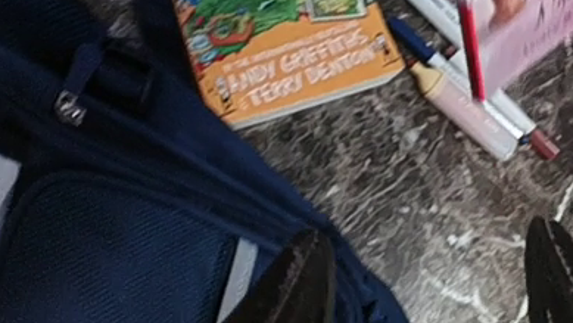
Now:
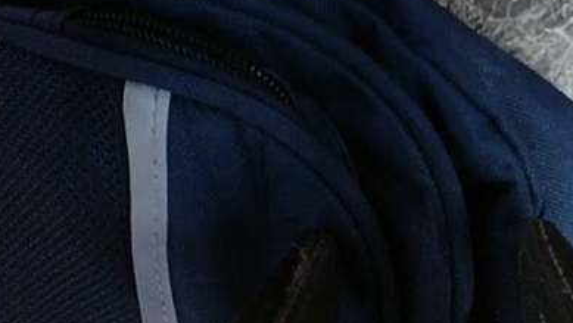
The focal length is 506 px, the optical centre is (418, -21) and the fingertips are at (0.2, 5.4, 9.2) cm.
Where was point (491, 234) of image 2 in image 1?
out of view
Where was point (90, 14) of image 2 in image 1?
[219, 210]
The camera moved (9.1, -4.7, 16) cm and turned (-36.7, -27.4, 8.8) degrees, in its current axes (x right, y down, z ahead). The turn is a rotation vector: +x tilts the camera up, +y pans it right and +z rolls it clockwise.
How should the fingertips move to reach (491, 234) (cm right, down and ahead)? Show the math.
Same point in image 1: out of view, so can't triangulate
Depth ≈ 10.2 cm
Right of the camera ≈ 1.6 cm
Down from the camera ≈ 5.6 cm
Offset = (right, down, depth) − fingertips = (1.6, 5.6, 10.2) − (0.2, 5.4, 9.2) = (1.4, 0.2, 1.0) cm
Is that point where the fingertips would close? maybe
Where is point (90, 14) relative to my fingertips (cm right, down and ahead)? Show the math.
Same point in image 1: (219, 210)
Lens distortion: noticeable, but triangulation still works here
With the camera's turn undone = (219, 210) rotated by (36.7, 27.4, -8.8) degrees = (491, -132)
Disparity in x = 491 − 90 = 401 px
Pixels from centre = 491 − 418 = 73 px
Depth = (focal length × move right − pixels from centre × move ahead) ÷ disparity = (506 × 9.1 − 73 × 16) ÷ 401 = (4604.6 − 1168) ÷ 401 = 3436.6 ÷ 401 = 8.6 cm
Right of the camera ≈ -6.5 cm
Down from the camera ≈ 0.7 cm
Offset = (right, down, depth) − fingertips = (-6.5, 0.7, 8.6) − (0.2, 5.4, 9.2) = (-6.7, -4.7, -0.6) cm
Is that point where the fingertips would close? no
